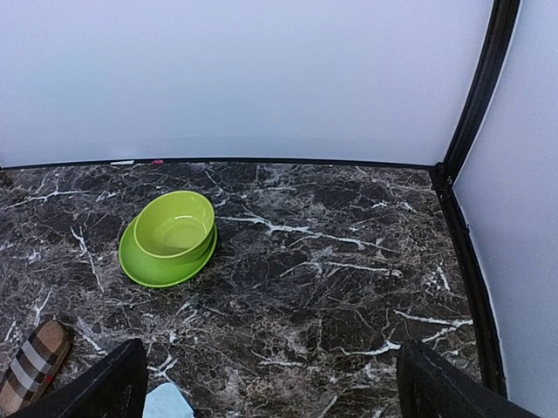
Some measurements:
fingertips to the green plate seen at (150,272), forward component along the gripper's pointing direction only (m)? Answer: 0.249
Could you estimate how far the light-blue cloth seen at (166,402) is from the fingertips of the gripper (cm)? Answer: 27.7
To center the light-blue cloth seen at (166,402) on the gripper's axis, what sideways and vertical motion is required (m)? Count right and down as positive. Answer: -0.120, 0.231
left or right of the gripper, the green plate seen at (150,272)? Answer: left
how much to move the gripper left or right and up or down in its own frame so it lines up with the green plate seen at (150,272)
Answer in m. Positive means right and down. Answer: -0.169, 0.158
